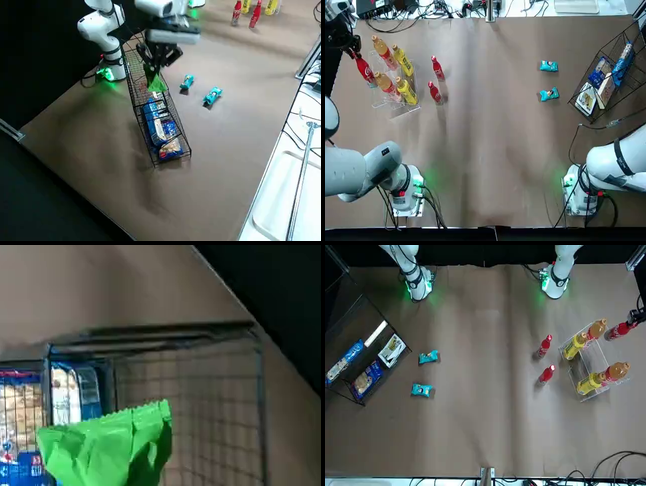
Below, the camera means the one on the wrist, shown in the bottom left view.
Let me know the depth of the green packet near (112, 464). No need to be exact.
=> 6 in or so.
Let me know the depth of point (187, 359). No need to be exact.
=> 26 in or so.
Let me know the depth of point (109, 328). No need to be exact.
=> 24 in or so.
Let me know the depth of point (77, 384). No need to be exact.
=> 15 in or so.
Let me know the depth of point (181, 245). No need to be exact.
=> 26 in or so.
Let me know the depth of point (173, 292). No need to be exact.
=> 26 in or so.
